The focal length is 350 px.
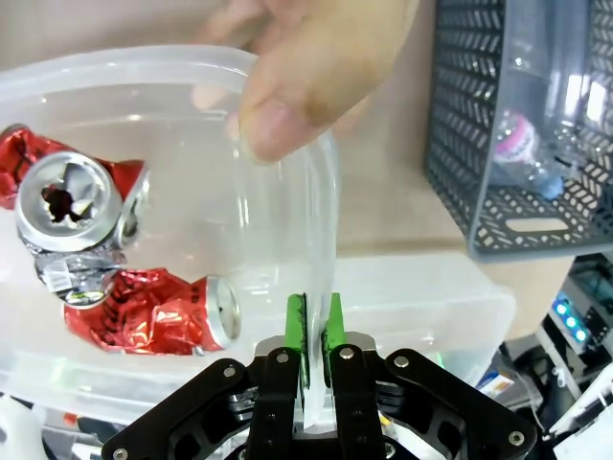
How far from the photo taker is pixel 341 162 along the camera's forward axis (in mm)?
323

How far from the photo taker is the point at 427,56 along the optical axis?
269 mm

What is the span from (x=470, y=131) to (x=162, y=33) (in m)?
0.258

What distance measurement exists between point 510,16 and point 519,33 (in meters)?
0.156

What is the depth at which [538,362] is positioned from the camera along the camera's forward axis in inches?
81.69

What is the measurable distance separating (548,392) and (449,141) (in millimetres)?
2404

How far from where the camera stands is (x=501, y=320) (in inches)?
12.92

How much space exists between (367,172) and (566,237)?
0.681ft

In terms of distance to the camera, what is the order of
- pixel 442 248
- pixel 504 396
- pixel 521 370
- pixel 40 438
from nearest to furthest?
pixel 442 248, pixel 40 438, pixel 504 396, pixel 521 370

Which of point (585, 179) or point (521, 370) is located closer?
point (585, 179)

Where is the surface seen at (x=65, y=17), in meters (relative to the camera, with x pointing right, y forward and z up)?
(-0.219, 0.213, 0.199)

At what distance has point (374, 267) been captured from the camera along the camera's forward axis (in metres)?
0.366

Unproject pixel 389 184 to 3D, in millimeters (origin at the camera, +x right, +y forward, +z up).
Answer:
(82, 338, 53)

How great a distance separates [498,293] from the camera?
0.310 metres

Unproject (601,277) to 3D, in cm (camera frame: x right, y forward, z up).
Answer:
(149.1, 129.9, -20.3)

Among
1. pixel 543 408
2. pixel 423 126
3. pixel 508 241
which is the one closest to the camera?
pixel 508 241

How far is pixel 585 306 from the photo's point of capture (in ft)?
3.734

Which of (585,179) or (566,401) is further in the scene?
(566,401)

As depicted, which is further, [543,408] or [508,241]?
[543,408]

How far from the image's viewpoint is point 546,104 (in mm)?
294

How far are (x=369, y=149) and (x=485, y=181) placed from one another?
131mm

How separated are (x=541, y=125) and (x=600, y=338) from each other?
1314 millimetres

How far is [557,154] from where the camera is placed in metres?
0.286
